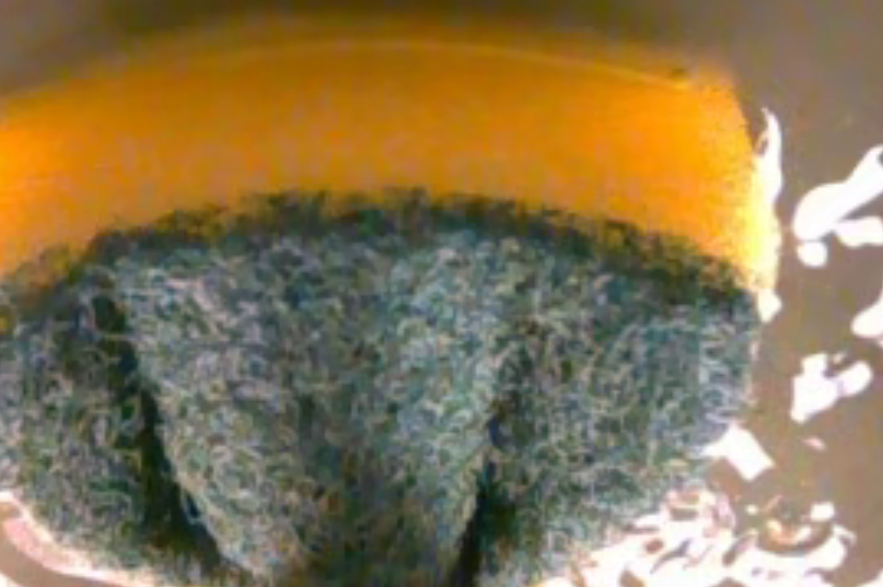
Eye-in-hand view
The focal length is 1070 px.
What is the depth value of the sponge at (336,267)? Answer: It's about 2.4 inches away.
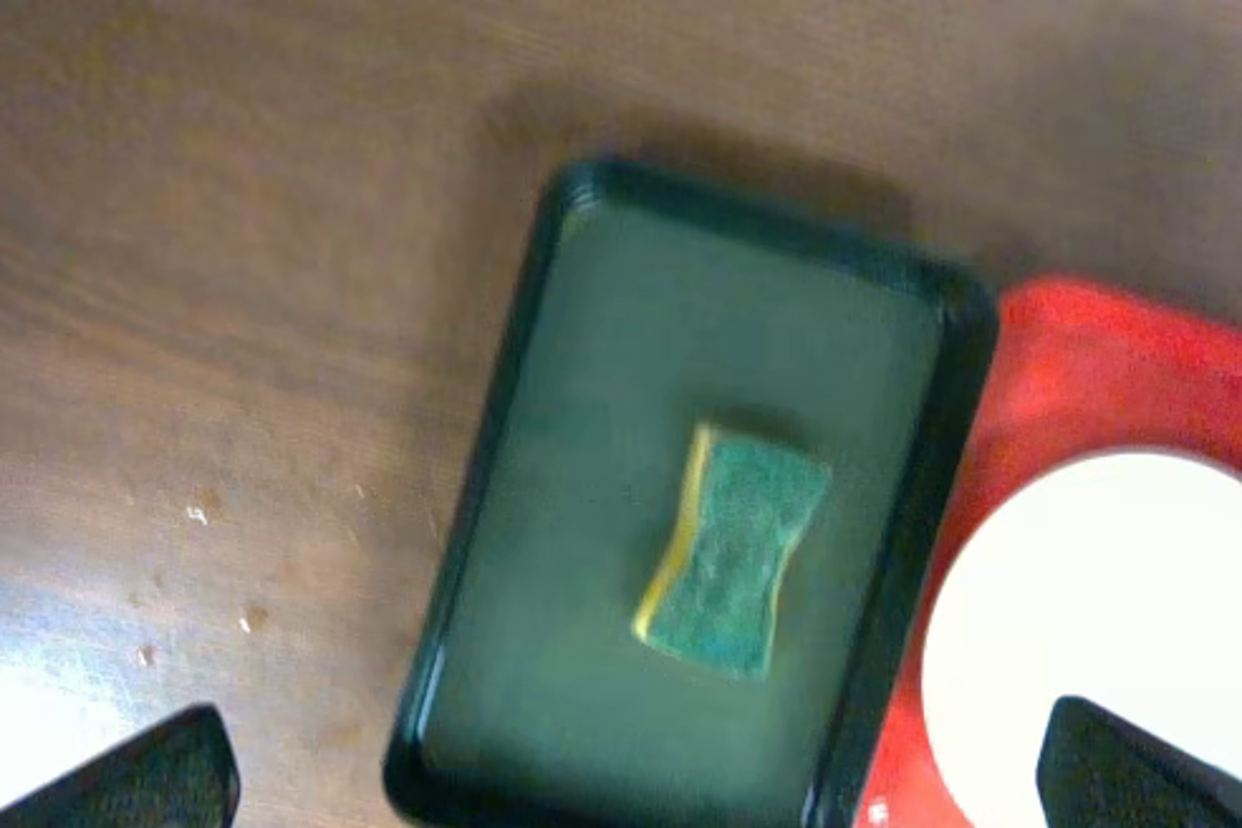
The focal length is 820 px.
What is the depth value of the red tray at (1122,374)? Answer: It's about 14.6 inches away.
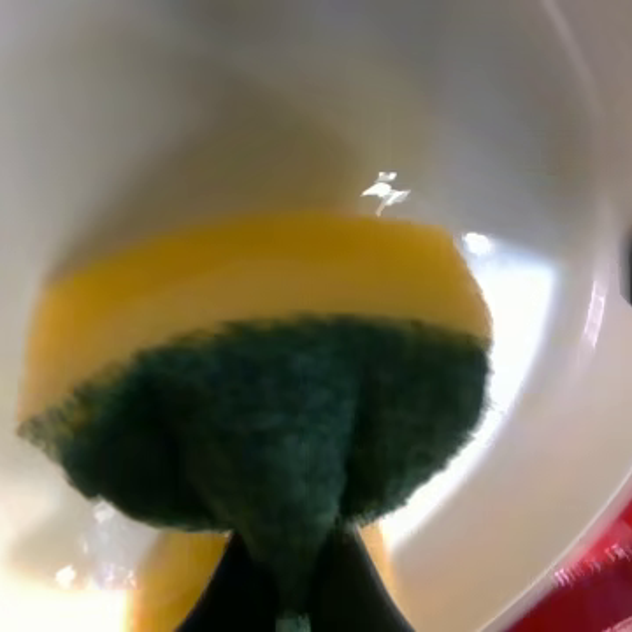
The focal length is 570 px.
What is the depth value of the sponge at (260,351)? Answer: It's about 2.6 inches away.
